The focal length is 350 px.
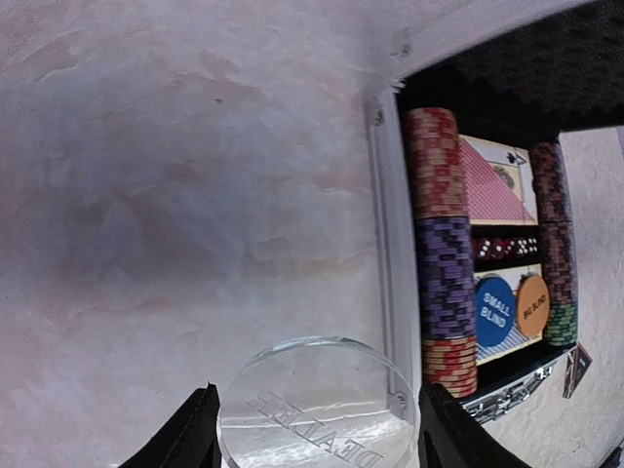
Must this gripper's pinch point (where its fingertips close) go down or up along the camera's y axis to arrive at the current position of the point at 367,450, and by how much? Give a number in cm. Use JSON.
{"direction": "down", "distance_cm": 1.7}

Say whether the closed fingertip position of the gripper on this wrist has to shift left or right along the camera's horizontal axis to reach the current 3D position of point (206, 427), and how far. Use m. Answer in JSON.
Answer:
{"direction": "left", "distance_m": 0.031}

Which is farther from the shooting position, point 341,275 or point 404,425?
point 341,275

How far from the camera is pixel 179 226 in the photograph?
6.84 inches

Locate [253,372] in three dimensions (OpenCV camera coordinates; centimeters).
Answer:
(-1.8, 4.0, 9.4)

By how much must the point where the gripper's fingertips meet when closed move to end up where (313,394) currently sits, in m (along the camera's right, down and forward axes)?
(-0.001, -0.004, 0.000)

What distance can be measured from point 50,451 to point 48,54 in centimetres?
23.9

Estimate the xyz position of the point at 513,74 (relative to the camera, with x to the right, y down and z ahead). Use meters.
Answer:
(0.134, -0.108, 0.187)

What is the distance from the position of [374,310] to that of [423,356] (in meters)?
0.042

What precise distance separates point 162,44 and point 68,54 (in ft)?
0.206

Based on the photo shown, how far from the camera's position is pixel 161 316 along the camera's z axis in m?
0.165

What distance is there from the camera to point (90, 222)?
156 mm

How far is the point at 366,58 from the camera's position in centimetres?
23.1

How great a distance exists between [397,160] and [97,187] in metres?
0.168

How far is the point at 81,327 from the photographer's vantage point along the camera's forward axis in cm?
14.8

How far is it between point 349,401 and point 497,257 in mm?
184

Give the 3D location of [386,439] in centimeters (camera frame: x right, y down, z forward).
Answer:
(2.3, 6.4, 9.4)

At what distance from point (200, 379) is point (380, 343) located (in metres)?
0.111

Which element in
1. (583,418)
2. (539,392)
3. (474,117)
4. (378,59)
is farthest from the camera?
(583,418)

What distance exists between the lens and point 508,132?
0.751ft

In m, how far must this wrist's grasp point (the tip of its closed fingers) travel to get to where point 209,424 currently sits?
0.032

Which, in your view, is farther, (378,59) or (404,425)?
(378,59)

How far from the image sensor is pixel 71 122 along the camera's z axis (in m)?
0.156

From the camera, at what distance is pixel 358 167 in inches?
8.51

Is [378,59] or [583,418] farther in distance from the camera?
[583,418]

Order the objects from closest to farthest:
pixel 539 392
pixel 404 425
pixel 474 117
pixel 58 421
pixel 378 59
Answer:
pixel 404 425 → pixel 58 421 → pixel 474 117 → pixel 378 59 → pixel 539 392

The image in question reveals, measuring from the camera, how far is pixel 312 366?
9.5 centimetres
